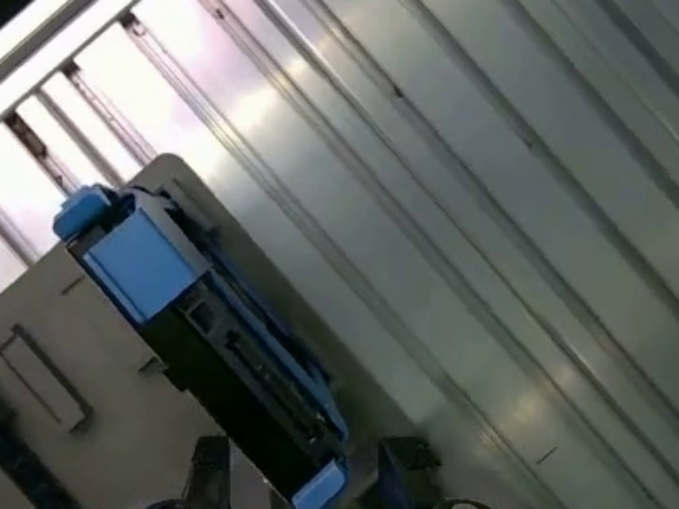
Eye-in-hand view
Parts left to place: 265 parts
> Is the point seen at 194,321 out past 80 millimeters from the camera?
yes
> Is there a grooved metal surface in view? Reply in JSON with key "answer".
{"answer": "yes"}
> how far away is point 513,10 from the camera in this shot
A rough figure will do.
around 361 millimeters
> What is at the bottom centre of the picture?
dark gripper fingers
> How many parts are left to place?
There are 265 parts left to place.
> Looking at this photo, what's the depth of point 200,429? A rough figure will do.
around 341 millimeters
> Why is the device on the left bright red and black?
It isn't red; the device on the left is blue and black.
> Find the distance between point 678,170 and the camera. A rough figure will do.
around 376 millimeters
